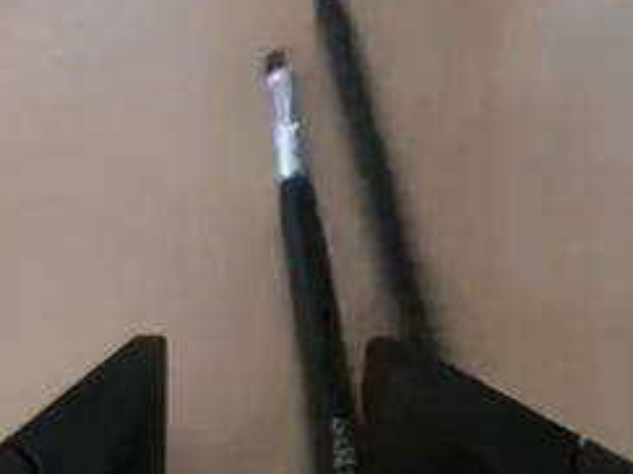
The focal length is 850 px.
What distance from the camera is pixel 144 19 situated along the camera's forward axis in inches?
6.96

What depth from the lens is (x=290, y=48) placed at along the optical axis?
171 mm

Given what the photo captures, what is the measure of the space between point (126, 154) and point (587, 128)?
8.1 centimetres

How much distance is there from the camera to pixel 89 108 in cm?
15.7

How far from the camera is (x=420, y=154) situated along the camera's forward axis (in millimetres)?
150

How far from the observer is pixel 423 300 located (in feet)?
0.422

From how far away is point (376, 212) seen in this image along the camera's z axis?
14.0cm

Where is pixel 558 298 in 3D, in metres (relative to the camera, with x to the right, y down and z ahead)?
(0.035, 0.009, 0.130)

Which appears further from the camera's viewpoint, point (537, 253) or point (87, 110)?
point (87, 110)

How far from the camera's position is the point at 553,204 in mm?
143

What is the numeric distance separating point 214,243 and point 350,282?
2.3 centimetres

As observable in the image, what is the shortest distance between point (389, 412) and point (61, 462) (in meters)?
0.040

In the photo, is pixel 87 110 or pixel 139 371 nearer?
pixel 139 371

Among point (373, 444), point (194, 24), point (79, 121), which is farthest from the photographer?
point (194, 24)

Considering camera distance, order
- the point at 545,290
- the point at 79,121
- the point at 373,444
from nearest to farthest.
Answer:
1. the point at 373,444
2. the point at 545,290
3. the point at 79,121

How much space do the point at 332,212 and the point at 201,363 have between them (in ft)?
0.117

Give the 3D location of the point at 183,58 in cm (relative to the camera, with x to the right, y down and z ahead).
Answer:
(-2.7, -3.6, 16.8)

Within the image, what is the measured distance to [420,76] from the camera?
0.165 m

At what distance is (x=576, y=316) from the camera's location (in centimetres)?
12.8

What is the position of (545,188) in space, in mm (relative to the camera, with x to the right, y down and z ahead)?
(37, -8, 146)

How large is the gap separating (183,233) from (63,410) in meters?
0.059

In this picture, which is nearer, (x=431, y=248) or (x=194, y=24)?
(x=431, y=248)
